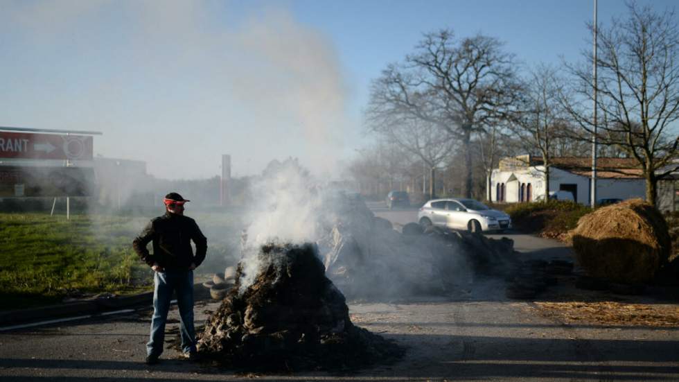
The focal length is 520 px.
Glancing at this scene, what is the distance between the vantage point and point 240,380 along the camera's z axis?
4.77 meters

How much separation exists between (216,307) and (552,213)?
1805 cm

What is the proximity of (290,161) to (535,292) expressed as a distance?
198 inches

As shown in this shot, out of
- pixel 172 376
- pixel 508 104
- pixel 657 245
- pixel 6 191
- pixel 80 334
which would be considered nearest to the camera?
pixel 172 376

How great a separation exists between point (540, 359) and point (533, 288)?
14.1 ft

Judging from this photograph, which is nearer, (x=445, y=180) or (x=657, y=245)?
(x=657, y=245)

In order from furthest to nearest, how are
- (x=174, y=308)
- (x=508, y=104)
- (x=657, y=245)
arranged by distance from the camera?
(x=508, y=104) → (x=657, y=245) → (x=174, y=308)

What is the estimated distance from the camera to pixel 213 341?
18.0ft

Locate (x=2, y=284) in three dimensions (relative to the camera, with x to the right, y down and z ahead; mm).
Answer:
(-5697, 1581, 8719)

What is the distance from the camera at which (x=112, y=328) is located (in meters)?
6.84

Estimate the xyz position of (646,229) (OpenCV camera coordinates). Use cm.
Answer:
(582, 72, 977)

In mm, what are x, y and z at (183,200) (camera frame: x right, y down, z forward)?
(-1723, 100, 5715)

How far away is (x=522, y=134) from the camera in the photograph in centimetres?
3131

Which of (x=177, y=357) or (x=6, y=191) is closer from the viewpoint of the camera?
(x=177, y=357)

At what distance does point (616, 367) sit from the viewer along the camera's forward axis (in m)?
5.09

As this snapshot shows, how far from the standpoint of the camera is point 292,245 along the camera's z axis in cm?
577

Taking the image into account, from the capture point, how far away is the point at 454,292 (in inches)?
371

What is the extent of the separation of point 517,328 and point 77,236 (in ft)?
32.1

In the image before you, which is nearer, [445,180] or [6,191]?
[6,191]

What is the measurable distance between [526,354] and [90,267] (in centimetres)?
836

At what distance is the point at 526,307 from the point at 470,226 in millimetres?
13344

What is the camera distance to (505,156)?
3497cm

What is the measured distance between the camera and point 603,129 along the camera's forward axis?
17562 millimetres
